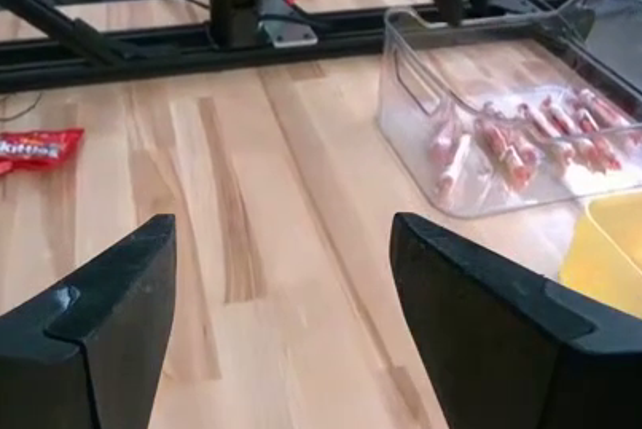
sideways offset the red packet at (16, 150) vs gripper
Roughly 205 mm to the left.
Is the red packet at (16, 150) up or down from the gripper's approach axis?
The gripper should go down.
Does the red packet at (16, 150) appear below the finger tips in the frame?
No.
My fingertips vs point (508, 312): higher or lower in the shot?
In the shot, the fingertips appear higher than point (508, 312).
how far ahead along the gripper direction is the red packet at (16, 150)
Around 311 mm to go.
